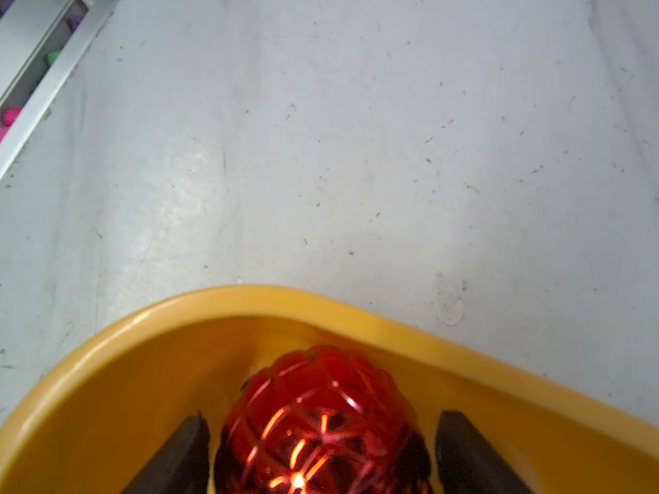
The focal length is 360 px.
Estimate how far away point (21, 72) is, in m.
0.149
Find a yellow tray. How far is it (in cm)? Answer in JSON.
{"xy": [123, 344], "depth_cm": 6.6}
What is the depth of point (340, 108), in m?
0.155
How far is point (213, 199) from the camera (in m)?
0.142
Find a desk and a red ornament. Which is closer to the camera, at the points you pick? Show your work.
Desk: at (423, 138), depth ≈ 15.5 cm
Red ornament: at (320, 460), depth ≈ 7.3 cm
Comparison: 7.3 < 15.5
Answer: red ornament
